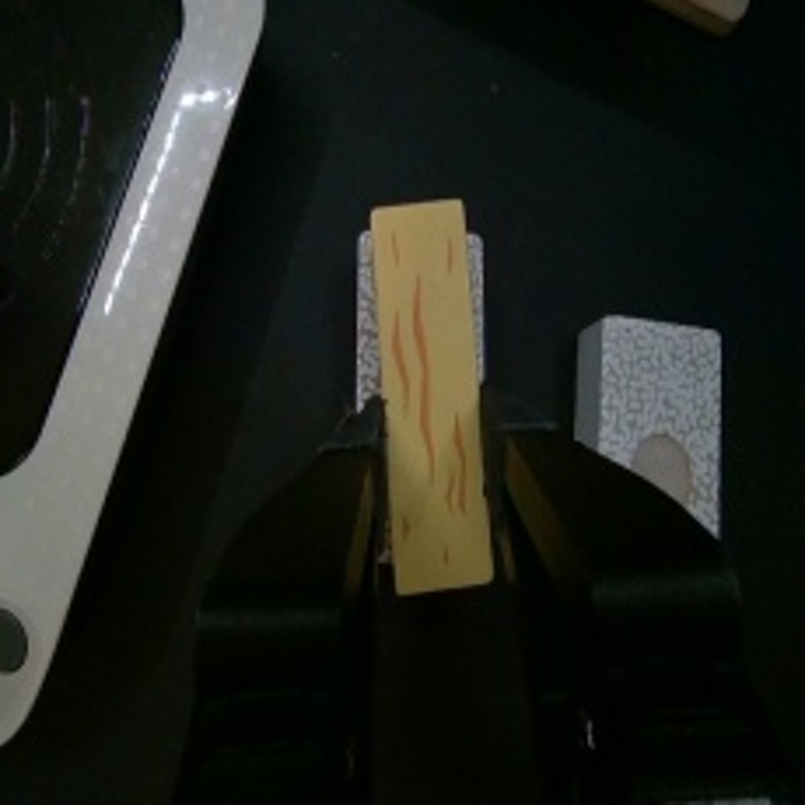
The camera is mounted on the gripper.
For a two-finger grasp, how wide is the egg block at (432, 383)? My estimate is 2 centimeters.
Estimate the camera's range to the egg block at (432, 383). It's roughly 14 centimeters from the lens.
